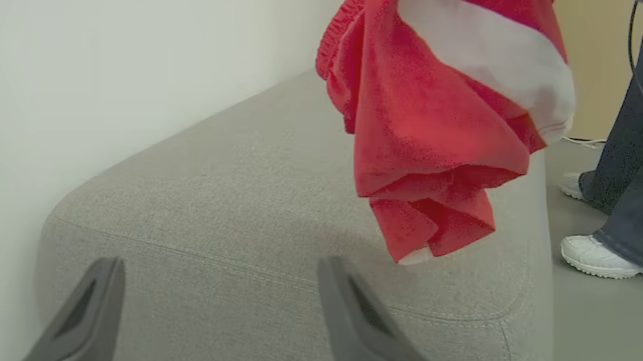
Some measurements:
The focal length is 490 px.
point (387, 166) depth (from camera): 24.5 cm
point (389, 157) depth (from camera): 24.1 cm
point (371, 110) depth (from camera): 23.5 cm
